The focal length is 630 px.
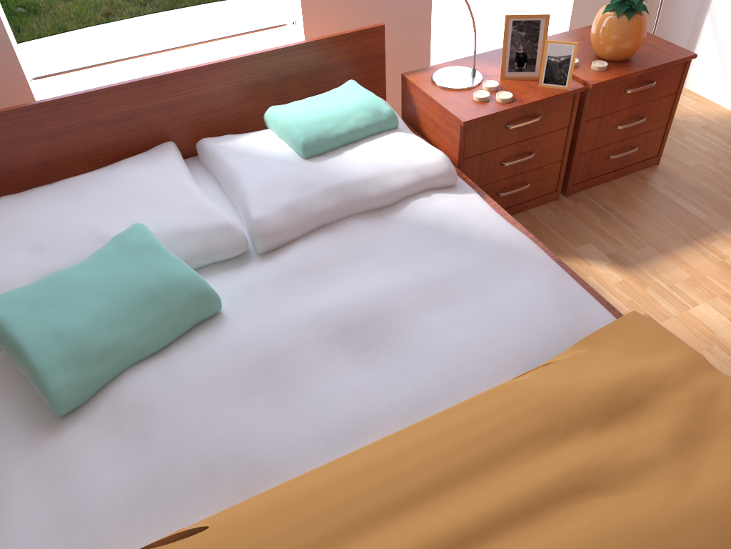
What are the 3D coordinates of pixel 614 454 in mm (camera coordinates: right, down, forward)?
(431, 311, 1098)

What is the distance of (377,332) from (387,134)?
0.69 metres

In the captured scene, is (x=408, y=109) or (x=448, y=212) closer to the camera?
(x=448, y=212)

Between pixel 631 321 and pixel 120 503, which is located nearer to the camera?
pixel 120 503

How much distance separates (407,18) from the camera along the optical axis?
7.68ft

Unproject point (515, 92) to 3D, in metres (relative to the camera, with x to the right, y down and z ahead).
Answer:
(0.46, -0.56, 1.93)

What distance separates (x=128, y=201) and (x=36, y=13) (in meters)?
2.64

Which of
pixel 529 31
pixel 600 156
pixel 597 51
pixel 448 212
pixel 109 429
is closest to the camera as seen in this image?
pixel 109 429

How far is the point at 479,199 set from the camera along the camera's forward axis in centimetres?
174

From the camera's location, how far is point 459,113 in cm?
185

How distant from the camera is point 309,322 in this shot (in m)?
1.39

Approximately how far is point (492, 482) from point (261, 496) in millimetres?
393

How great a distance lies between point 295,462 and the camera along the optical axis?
1.15 metres

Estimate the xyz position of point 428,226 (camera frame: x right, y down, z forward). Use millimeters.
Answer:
(164, -125, 1645)

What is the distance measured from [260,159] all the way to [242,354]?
66 cm

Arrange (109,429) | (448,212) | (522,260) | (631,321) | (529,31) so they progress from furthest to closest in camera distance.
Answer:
(529,31) → (448,212) → (522,260) → (631,321) → (109,429)

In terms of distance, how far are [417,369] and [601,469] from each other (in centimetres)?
39

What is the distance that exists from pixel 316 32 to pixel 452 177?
2.78 feet

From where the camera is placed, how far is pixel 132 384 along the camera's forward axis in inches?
50.1

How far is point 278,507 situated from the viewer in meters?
1.05

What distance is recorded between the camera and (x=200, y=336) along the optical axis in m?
1.39

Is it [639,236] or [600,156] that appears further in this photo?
[600,156]

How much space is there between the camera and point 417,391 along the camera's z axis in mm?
1248
